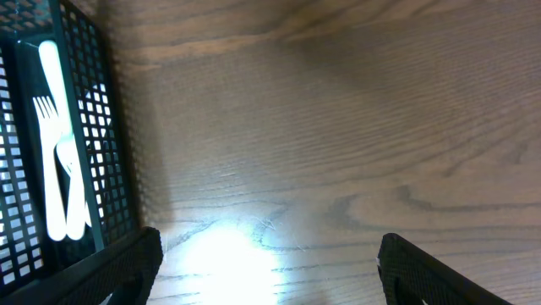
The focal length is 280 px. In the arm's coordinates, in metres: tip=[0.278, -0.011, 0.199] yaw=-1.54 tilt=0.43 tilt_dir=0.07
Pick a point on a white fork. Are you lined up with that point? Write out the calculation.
White fork: pixel (46, 111)
Where the gripper would land: (272, 183)
Gap right in the image ≈ -0.248 m
Gap up in the image ≈ 0.079 m
Image right, in the arm's axes = (cos(yaw), sin(yaw)) = (cos(-1.54), sin(-1.54)) = (0.031, -1.000)
Image up, in the arm's axes = (-sin(yaw), cos(yaw)) = (1.000, 0.031)
Move = gap right × image right + gap up × image up = -0.248 × (0.031, -1.000) + 0.079 × (1.000, 0.031) = (0.071, 0.250) m
New position = tip + move = (0.278, -0.011) + (0.071, 0.250) = (0.349, 0.239) m
Distance to move = √(0.071² + 0.250²) = 0.260 m
Lined up (within 0.02 m)? 0.260 ≥ 0.02, so no
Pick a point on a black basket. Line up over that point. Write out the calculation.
Black basket: pixel (36, 20)
Where the gripper would land: (272, 183)
Gap right in the image ≈ -0.250 m
Gap up in the image ≈ 0.173 m
Image right, in the arm's axes = (cos(yaw), sin(yaw)) = (cos(-1.54), sin(-1.54)) = (0.031, -1.000)
Image up, in the arm's axes = (-sin(yaw), cos(yaw)) = (1.000, 0.031)
Move = gap right × image right + gap up × image up = -0.250 × (0.031, -1.000) + 0.173 × (1.000, 0.031) = (0.165, 0.255) m
New position = tip + move = (0.278, -0.011) + (0.165, 0.255) = (0.443, 0.244) m
Distance to move = √(0.165² + 0.255²) = 0.304 m
Lined up already (within 0.02 m)? 0.304 ≥ 0.02, so no
